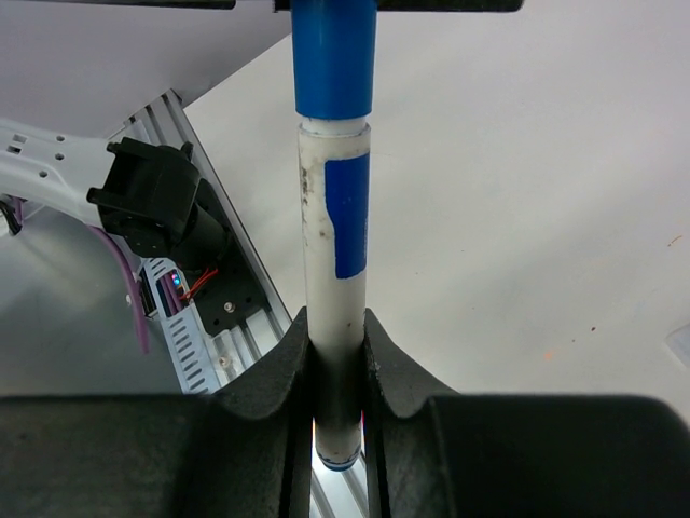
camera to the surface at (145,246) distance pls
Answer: 14.9in
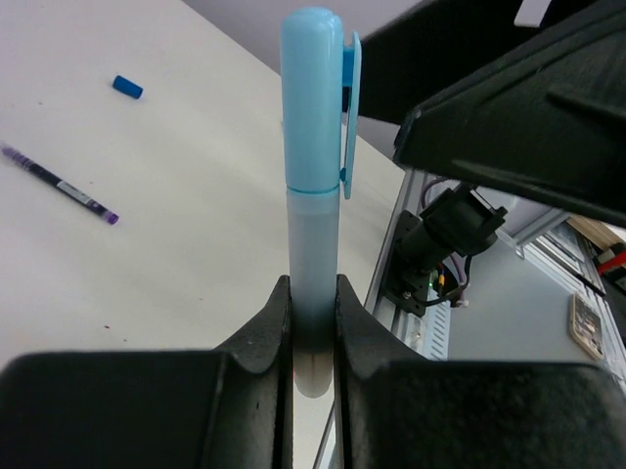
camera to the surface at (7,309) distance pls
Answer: 10.8in
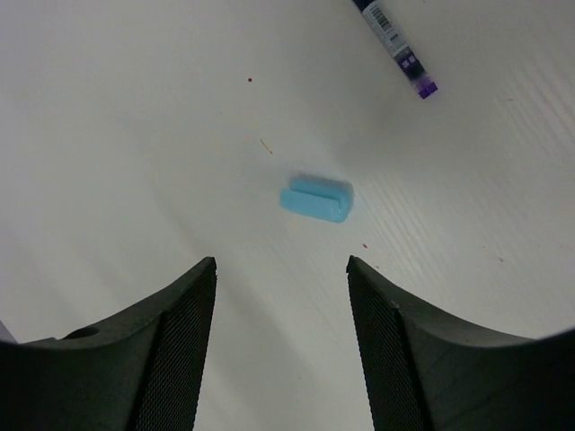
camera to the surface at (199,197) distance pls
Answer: 11.2in
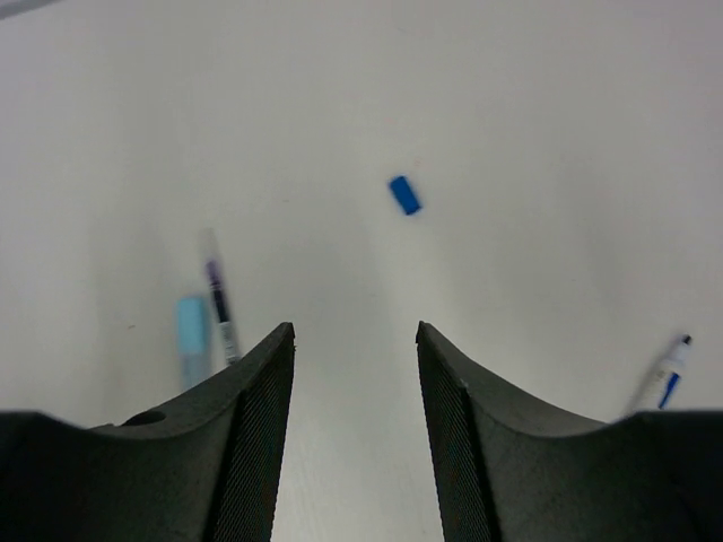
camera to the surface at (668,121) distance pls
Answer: 13.6in
